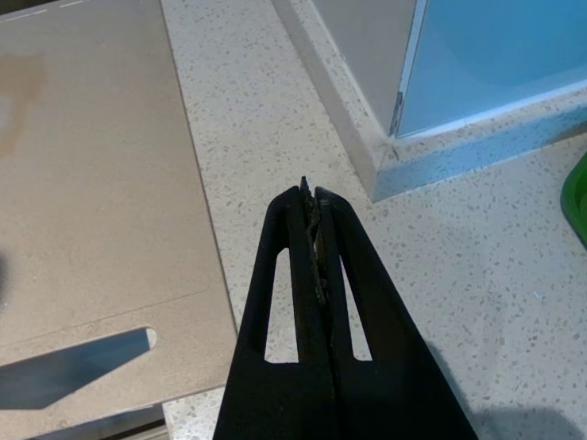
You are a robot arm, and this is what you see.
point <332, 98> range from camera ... 0.371 metres
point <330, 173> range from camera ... 0.372 metres
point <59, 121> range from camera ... 0.404 metres
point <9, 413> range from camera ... 0.302 metres
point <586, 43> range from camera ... 0.304 metres
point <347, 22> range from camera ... 0.326 metres
